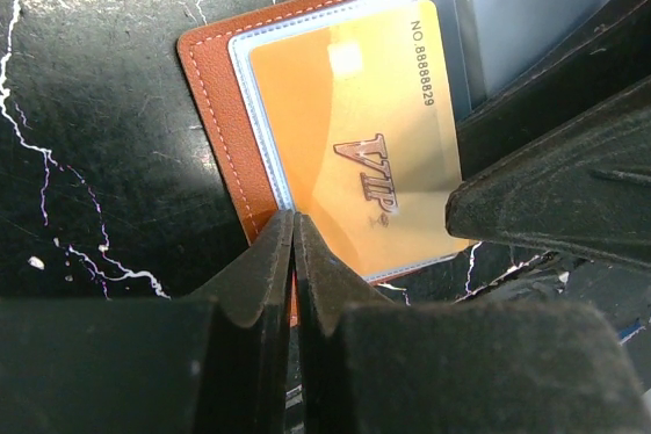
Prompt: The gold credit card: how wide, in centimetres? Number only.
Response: 5.6

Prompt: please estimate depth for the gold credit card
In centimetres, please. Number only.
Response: 14.1

